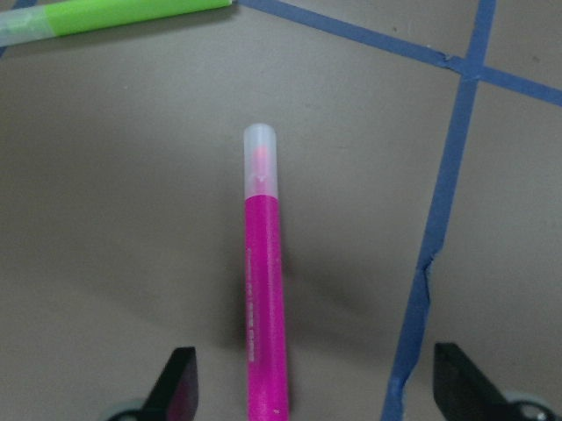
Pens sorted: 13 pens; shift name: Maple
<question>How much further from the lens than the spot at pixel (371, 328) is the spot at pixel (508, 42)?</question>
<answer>0.049 m</answer>
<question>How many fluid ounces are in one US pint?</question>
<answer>16 fluid ounces</answer>
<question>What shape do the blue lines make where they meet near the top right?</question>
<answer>They form a cross where they meet.</answer>
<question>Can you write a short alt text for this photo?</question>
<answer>A bright pink pen with a clear cap lies on a grey surface between two dark gripper fingers.</answer>
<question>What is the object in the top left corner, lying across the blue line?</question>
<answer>A green marker or pen</answer>
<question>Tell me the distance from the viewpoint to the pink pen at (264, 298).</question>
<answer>0.170 m</answer>
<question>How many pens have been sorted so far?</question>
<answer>13 pens</answer>
